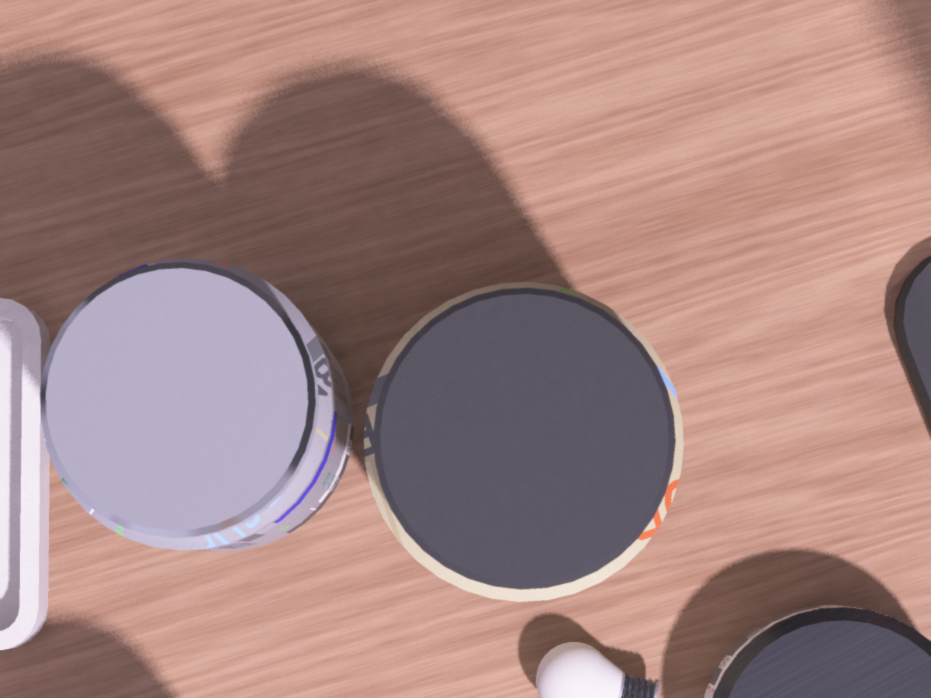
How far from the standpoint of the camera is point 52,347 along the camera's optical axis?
0.66 m

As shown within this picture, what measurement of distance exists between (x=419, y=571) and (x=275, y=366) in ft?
0.48

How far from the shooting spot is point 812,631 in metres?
0.74

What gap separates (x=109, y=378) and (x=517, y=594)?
0.13 meters

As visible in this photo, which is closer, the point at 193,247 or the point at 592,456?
the point at 592,456

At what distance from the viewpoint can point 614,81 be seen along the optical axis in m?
0.80

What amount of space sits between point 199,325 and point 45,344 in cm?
13.7

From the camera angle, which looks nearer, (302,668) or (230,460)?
(230,460)

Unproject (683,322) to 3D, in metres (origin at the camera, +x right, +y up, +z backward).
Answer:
(0.072, 0.009, -0.788)

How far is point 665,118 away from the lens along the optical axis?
2.604ft

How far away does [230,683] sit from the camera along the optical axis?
0.78m

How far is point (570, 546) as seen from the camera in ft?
2.12

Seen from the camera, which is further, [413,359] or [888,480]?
[888,480]

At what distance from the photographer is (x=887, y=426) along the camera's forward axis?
2.573 feet

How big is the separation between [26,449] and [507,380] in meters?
0.19

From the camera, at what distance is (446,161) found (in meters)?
0.79

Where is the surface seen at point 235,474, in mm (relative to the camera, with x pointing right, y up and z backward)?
(-63, -34, -656)

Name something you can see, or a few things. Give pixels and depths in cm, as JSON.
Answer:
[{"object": "jar", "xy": [195, 408], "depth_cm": 65.7}]
